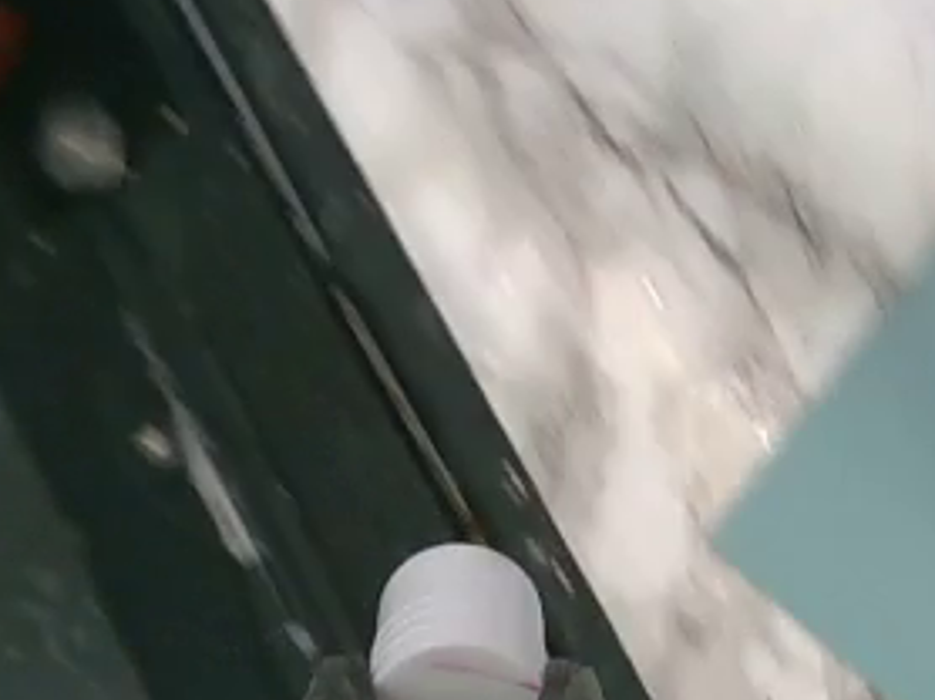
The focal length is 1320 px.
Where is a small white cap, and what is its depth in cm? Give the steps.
Location: (462, 631)
Edges: (371, 654), (540, 684)
Apparent size = √((540 - 371)² + (684 - 654)²) = 172 px
Real size ≈ 1.8 cm
Depth = focal length × real size / apparent size = 1320 × 1.8 / 172 = 13.8 cm
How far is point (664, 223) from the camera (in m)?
0.36
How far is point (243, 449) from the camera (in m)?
0.41
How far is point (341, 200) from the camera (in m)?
0.40
